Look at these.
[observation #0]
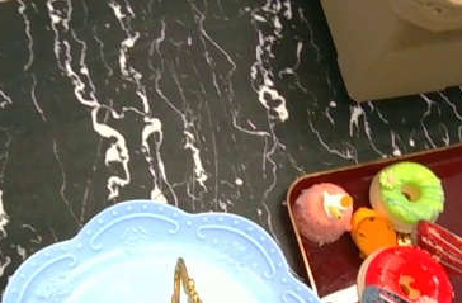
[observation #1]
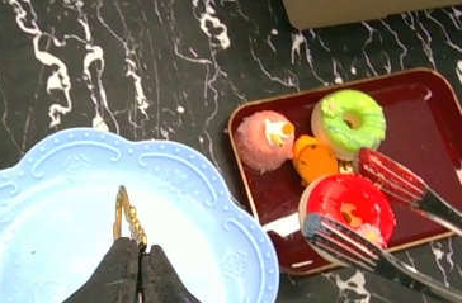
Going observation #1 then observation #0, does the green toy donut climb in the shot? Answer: no
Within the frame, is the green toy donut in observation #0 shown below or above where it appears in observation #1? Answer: below
